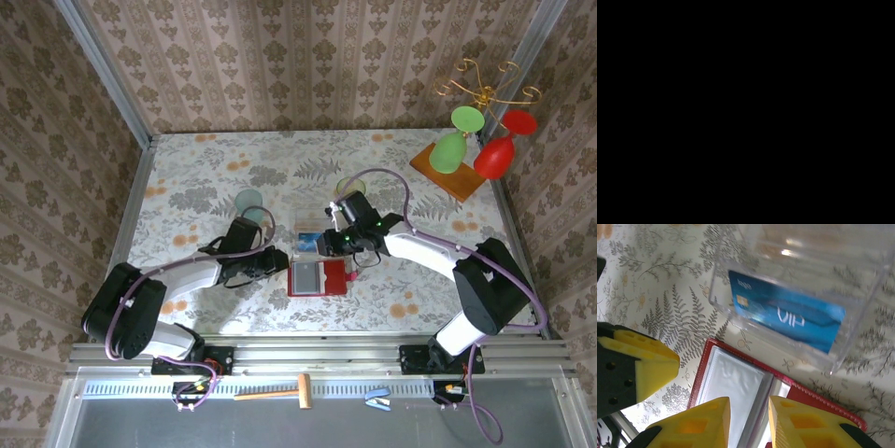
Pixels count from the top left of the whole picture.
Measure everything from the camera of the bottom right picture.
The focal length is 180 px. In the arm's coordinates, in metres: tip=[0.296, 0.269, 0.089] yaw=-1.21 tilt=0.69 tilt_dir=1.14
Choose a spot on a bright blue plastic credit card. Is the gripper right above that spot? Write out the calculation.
Bright blue plastic credit card: pixel (793, 317)
Spot straight below the gripper: (791, 378)
Gap right in the image ≈ 0.012 m
Gap up in the image ≈ 0.048 m
Image right, in the arm's axes = (cos(yaw), sin(yaw)) = (cos(-1.21), sin(-1.21)) = (0.353, -0.936)
Image up, in the arm's axes = (-sin(yaw), cos(yaw)) = (0.936, 0.353)
Move = gap right × image right + gap up × image up = 0.012 × (0.353, -0.936) + 0.048 × (0.936, 0.353) = (0.049, 0.006) m
Target = tip + move = (0.296, 0.269) + (0.049, 0.006) = (0.345, 0.275) m
Length of the move = √(0.049² + 0.006²) = 0.049 m
Lined up (within 0.02 m)? 0.049 ≥ 0.02, so no
